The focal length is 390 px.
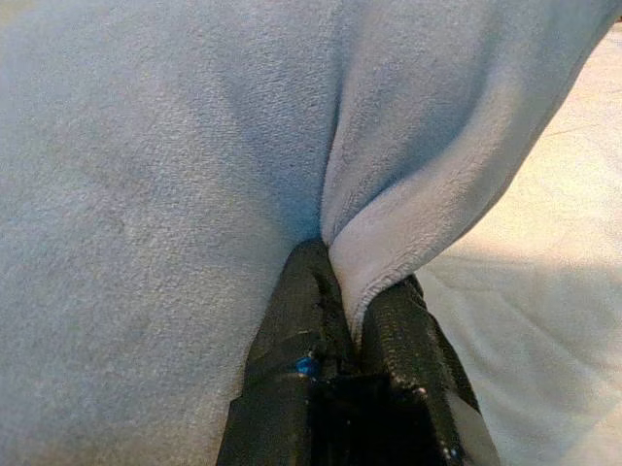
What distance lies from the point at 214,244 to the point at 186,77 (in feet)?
0.124

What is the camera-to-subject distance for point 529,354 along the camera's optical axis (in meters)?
0.280

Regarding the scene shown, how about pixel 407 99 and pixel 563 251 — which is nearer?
pixel 407 99

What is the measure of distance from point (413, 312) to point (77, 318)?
0.199ft

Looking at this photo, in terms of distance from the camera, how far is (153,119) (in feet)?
0.278

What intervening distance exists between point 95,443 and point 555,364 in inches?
11.61

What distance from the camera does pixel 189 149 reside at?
0.085 meters

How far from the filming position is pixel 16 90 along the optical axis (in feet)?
0.298

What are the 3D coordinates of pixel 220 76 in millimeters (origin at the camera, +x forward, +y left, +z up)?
(87, 20, 34)

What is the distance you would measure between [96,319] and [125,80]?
0.053 m

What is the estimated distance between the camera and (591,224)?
34.6cm

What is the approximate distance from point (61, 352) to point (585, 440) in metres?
0.288

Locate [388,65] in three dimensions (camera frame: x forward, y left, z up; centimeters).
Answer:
(8.1, -1.6, 3.4)

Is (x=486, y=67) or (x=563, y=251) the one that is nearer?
(x=486, y=67)

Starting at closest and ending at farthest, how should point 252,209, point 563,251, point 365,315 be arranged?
point 365,315
point 252,209
point 563,251

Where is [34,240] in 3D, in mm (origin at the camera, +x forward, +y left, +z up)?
(76, 54, -2)

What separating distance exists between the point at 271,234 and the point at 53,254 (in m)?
0.044

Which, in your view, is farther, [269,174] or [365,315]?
[269,174]

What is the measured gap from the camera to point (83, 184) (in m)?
0.081

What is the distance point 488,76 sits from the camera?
7.6 centimetres

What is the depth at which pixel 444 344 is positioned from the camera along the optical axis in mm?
64

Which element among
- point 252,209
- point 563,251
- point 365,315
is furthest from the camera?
point 563,251

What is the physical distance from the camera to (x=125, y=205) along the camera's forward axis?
8.0cm
